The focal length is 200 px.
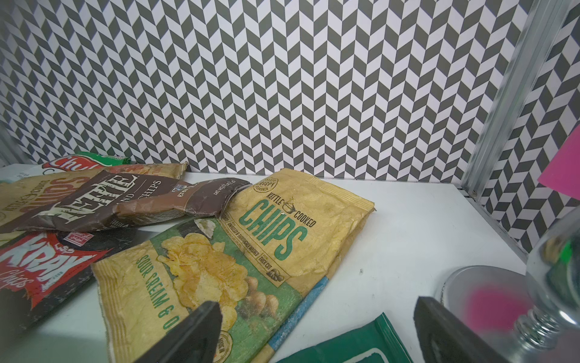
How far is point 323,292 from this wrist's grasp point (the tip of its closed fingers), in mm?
159

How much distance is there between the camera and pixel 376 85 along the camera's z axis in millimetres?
397

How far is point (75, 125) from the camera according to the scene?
515 millimetres

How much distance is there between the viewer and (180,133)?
493 mm

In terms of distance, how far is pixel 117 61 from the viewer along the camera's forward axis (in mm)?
428

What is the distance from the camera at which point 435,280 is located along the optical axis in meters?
0.253

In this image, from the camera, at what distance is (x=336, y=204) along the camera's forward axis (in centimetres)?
33.5

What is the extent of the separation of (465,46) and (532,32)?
3.53 inches

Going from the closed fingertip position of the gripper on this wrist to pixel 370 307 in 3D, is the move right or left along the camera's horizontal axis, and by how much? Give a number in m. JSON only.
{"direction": "right", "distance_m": 0.073}

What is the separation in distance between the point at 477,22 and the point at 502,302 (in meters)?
0.395

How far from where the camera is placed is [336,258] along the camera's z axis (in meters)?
0.271

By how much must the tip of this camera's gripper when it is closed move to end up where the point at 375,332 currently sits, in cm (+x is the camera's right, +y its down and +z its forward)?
(7.0, 8.4, 10.9)

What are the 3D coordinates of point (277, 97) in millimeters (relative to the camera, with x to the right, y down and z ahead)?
(-47, -177, 429)

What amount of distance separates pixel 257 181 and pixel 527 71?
1.753ft

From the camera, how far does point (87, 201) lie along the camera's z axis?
328 millimetres

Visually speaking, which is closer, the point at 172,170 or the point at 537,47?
the point at 537,47

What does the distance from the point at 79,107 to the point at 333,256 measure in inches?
26.46

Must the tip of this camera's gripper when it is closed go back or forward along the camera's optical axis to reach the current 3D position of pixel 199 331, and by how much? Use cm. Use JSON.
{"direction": "back", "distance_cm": 1.9}

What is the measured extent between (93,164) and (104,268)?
16.10 inches

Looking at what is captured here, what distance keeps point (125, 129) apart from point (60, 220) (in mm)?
302

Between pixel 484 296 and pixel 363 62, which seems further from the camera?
pixel 363 62

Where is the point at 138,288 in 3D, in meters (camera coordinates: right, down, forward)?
(-0.184, 0.107, 0.230)

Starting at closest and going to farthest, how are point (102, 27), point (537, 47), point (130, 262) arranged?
point (130, 262) < point (537, 47) < point (102, 27)

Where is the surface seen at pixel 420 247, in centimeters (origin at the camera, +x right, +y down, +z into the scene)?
(17.6, 8.1, 29.8)

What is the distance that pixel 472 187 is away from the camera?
0.445 m

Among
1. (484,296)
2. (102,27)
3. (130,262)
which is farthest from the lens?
(102,27)

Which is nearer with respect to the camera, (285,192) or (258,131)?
(285,192)
